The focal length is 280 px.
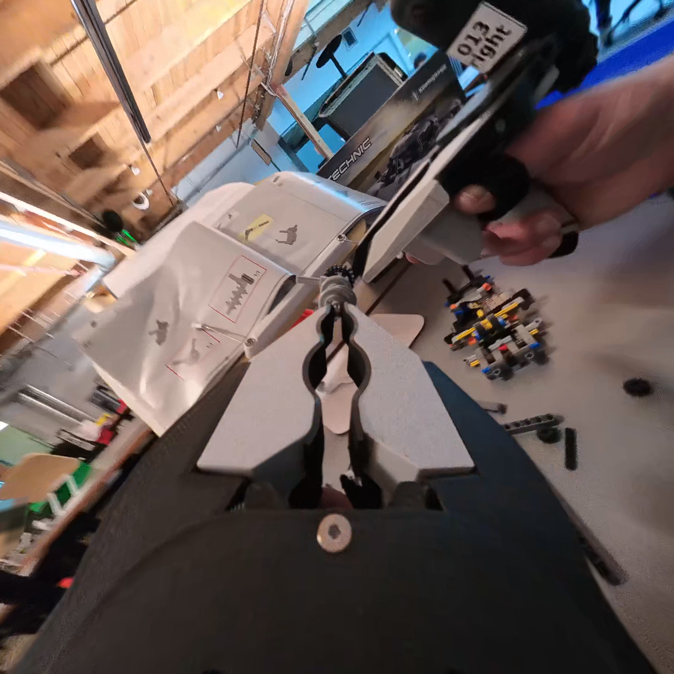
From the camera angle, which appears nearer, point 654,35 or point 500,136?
point 500,136

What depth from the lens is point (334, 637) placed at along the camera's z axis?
0.127 ft

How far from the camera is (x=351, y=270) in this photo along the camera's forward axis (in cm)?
19.2

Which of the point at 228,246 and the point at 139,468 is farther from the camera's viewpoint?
the point at 228,246

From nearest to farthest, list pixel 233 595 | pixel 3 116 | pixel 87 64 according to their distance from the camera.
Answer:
1. pixel 233 595
2. pixel 3 116
3. pixel 87 64

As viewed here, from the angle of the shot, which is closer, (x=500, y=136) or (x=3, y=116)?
(x=500, y=136)

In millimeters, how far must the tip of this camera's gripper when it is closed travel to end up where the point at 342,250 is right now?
265

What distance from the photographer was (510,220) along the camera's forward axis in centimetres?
18.9

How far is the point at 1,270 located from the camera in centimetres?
415.5

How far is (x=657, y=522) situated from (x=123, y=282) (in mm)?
634

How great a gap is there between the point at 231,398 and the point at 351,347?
44 millimetres

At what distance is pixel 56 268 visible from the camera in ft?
16.009

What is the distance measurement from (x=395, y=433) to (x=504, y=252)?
0.192m

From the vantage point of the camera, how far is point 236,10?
3.823 meters

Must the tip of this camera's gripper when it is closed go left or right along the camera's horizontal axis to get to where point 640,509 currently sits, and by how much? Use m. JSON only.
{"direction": "right", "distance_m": 0.179}

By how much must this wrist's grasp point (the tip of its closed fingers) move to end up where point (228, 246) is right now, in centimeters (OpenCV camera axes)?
(-15.0, -11.0, 23.9)

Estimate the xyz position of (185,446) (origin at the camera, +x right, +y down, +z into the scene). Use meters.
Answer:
(-0.036, 0.026, 0.068)

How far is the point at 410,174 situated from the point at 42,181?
18.297 ft

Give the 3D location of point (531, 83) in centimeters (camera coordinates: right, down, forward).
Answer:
(9.7, -12.7, 14.1)

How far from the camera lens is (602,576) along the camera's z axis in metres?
0.157

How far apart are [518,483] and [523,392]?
0.793 ft

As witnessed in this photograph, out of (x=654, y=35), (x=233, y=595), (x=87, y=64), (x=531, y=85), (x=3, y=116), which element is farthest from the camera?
(x=87, y=64)

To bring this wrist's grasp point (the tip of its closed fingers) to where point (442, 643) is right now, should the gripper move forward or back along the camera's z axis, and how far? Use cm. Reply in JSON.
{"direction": "back", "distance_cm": 11.3}

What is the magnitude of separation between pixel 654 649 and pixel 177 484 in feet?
0.763

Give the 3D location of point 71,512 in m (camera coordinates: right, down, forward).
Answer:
(-1.382, 0.911, 1.470)

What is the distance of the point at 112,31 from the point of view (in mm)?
3012

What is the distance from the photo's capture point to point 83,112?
3.337 m
